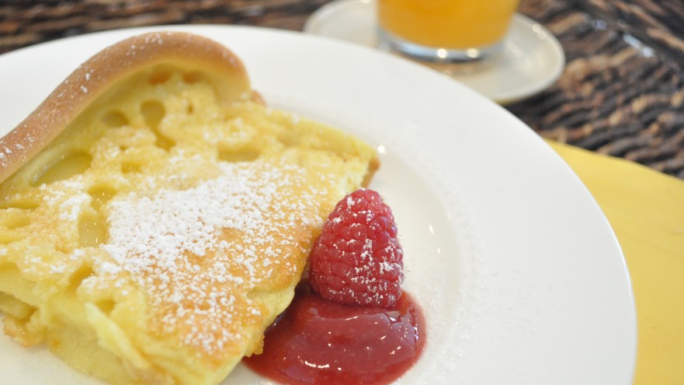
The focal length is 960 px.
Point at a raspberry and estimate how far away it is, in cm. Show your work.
Pixel: (358, 253)
Edge pixels: (355, 303), (362, 189)
Size in the image = sqrt((362 - 355)**2 + (303 - 189)**2) = 114 px
Actual size ~ 3.0 cm
Depth = focal length * actual size / size in the image = 960 * 3.0 / 114 = 25.3 cm
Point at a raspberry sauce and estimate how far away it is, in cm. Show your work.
Pixel: (340, 345)
Edge pixels: (244, 361), (424, 337)
Size in the image = sqrt((424 - 244)**2 + (361 - 337)**2) = 182 px
Actual size ~ 4.5 cm
Depth = focal length * actual size / size in the image = 960 * 4.5 / 182 = 23.7 cm
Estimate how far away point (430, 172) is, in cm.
29.1
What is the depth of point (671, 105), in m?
0.37
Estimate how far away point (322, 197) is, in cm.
27.0
